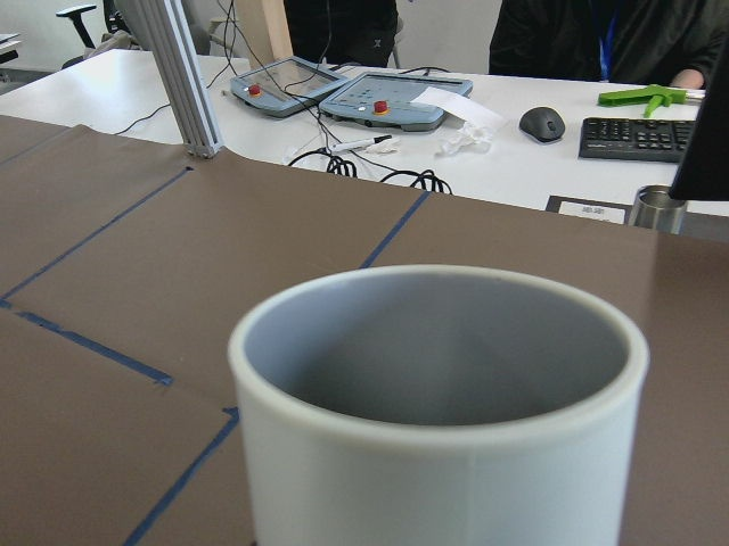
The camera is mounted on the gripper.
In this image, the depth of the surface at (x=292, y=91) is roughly 127.6 centimeters.
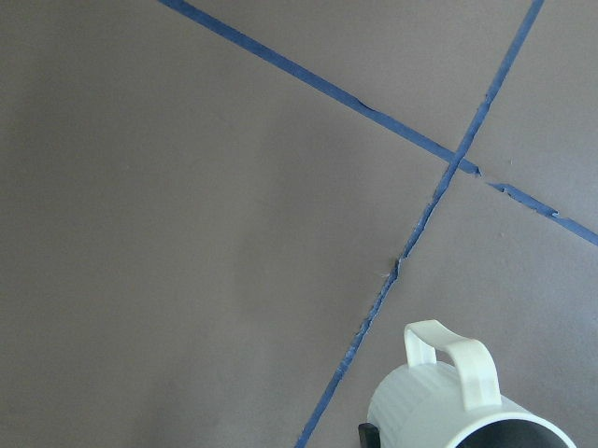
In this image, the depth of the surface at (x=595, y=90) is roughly 41.3 centimeters.
